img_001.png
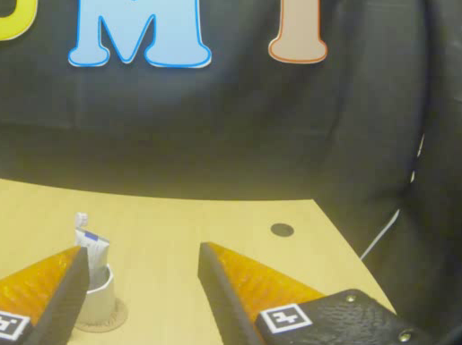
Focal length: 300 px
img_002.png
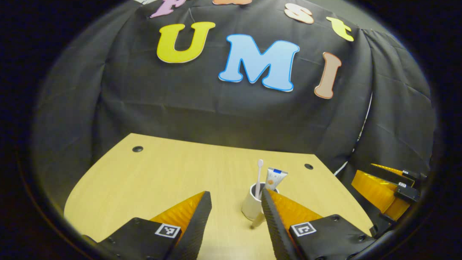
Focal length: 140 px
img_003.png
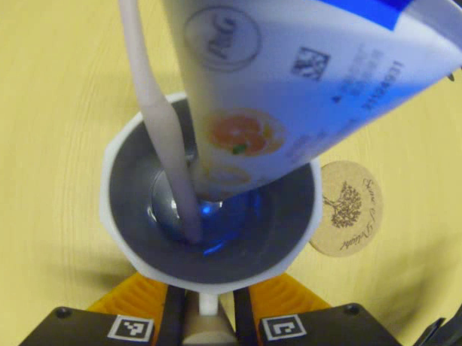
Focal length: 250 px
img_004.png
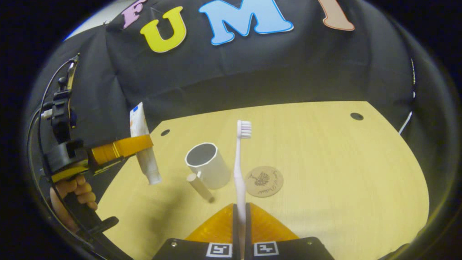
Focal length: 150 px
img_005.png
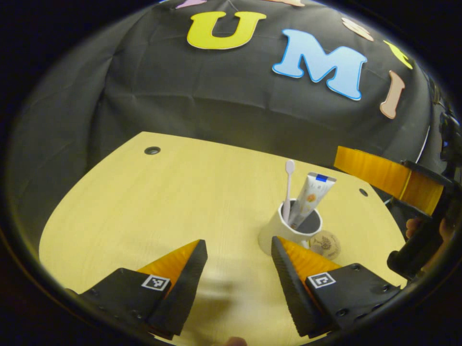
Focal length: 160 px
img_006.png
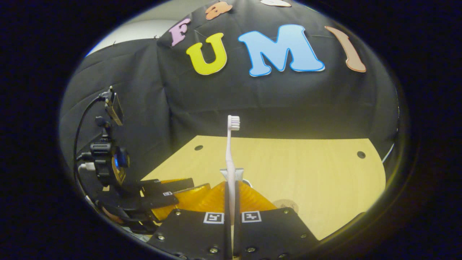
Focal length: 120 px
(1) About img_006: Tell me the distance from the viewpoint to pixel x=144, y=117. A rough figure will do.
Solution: 0.75 m.
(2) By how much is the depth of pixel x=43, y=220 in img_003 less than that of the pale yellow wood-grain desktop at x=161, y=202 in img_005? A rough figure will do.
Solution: 0.18 m.
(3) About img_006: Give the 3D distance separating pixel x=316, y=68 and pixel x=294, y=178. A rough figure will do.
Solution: 0.47 m.
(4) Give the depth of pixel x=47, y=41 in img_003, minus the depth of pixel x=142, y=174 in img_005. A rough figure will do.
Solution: -0.22 m.
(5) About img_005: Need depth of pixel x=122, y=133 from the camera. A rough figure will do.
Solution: 0.66 m.
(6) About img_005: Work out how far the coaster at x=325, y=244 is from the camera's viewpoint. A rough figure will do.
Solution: 0.29 m.
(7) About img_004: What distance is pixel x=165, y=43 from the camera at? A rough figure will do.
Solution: 0.59 m.
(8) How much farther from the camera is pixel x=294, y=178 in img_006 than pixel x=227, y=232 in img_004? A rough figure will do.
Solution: 0.24 m.
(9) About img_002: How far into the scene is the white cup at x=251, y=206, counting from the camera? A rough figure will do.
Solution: 0.30 m.
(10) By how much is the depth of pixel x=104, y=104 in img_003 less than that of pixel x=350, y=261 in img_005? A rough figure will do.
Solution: 0.07 m.
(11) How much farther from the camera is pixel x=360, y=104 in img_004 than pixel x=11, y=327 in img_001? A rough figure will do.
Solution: 0.38 m.
